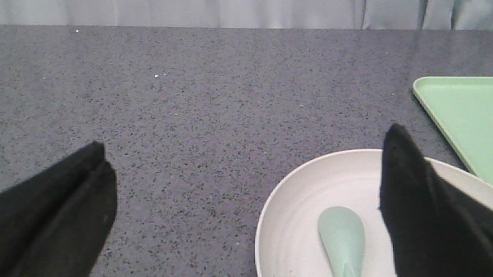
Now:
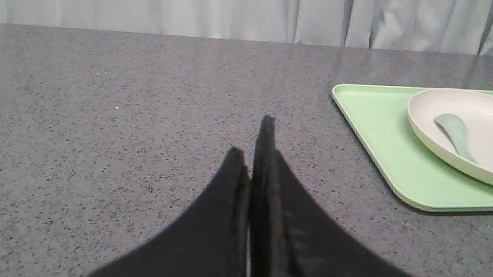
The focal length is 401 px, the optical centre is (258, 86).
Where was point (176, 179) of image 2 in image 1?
[241, 199]
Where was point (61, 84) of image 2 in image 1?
[120, 89]
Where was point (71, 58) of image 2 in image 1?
[129, 60]
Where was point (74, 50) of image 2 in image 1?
[132, 51]
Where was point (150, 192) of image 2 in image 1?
[213, 216]
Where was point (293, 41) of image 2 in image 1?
[361, 26]
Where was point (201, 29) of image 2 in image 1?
[260, 20]
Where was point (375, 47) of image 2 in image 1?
[458, 27]
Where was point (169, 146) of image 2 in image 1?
[231, 159]
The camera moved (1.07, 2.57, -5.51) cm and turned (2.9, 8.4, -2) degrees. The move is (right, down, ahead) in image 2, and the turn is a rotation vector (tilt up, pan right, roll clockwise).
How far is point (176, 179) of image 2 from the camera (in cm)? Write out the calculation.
Match in image 1: (241, 199)
Lens distortion: small
Corrected for the turn = (241, 199) rotated by (-2.9, -8.4, 2) degrees = (176, 222)
Parallax in y = 222 - 179 = 43 px
Pixels from centre = 222 - 86 = 136 px
Depth = (focal length * move down - pixels from centre * move ahead) / parallax = (401 * 2.57 - 136 * (-5.51)) / 43 = (1030.57 - (-749.36)) / 43 = 1779.93 / 43 = 41.4 cm
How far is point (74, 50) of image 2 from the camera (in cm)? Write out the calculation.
Match in image 1: (132, 51)
Lens distortion: small
Corrected for the turn = (132, 51) rotated by (-2.9, -8.4, 2) degrees = (65, 64)
Parallax in y = 64 - 50 = 14 px
Pixels from centre = 64 - 86 = -22 px
Depth = (focal length * move down - pixels from centre * move ahead) / parallax = (401 * 2.57 - (-22) * (-5.51)) / 14 = (1030.57 - 121.22) / 14 = 909.35 / 14 = 65.0 cm
